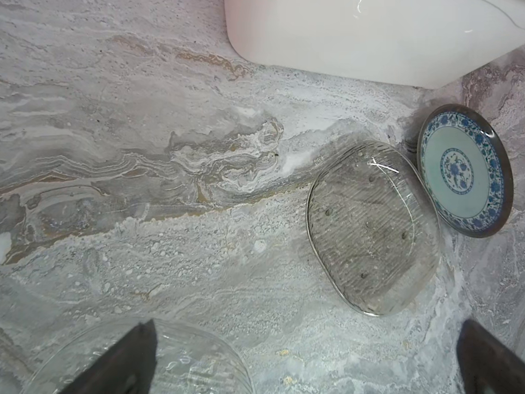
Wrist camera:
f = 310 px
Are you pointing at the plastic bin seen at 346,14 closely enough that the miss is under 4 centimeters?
No.
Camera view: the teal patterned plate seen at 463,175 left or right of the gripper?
Right.
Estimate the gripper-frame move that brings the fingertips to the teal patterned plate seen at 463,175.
19.3 centimeters to the right, 10.0 centimeters down, 27.2 centimeters forward.
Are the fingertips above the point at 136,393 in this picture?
Yes.
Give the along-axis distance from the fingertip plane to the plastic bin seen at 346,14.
Approx. 19.4 centimeters.
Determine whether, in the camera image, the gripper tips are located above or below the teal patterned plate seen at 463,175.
Below.
